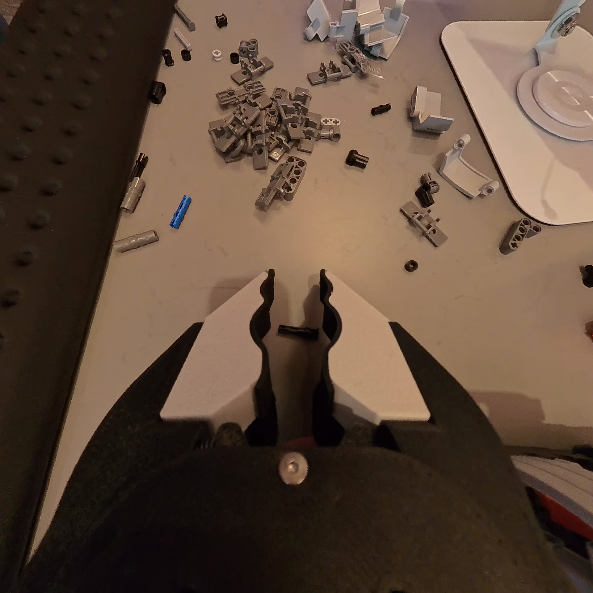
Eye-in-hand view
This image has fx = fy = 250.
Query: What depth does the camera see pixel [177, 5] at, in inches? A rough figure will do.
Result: Looking through the camera, pixel [177, 5] is about 9 inches away.
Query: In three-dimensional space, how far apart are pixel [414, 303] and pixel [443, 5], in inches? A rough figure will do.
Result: The estimated distance from pixel [443, 5] to pixel [414, 303] is 13 inches.
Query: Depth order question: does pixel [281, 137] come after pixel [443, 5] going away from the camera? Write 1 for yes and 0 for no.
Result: 0
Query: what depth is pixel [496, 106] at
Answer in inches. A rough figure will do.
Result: The camera is separated from pixel [496, 106] by 8 inches.
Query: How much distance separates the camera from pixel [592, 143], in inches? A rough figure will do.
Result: In this image, the depth of pixel [592, 143] is roughly 8 inches.
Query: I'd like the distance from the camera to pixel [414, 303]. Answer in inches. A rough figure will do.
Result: Pixel [414, 303] has a depth from the camera of 6 inches.
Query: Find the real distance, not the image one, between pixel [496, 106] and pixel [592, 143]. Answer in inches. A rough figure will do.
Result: The 3D distance between pixel [496, 106] and pixel [592, 143] comes to 3 inches.
